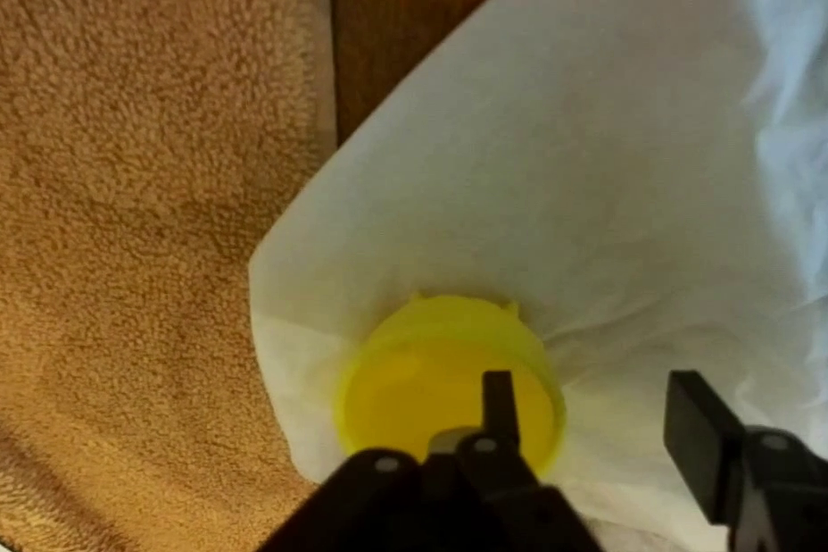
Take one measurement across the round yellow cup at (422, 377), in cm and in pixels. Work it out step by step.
Physical size: about 5.5 cm
Edge pixels: (343, 369), (560, 391)
Apparent size = sqrt((560 - 343)^2 + (391 - 369)^2) = 218 px
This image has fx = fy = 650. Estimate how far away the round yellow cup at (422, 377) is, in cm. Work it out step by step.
Depth = focal length * physical size / apparent size = 650 * 5.5 / 218 = 16.4 cm
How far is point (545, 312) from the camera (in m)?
0.177
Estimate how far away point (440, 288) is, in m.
0.174
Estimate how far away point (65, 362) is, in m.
0.207
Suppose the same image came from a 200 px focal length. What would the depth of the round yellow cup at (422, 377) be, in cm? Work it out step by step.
Depth = focal length * physical size / apparent size = 200 * 5.5 / 218 = 5.0 cm
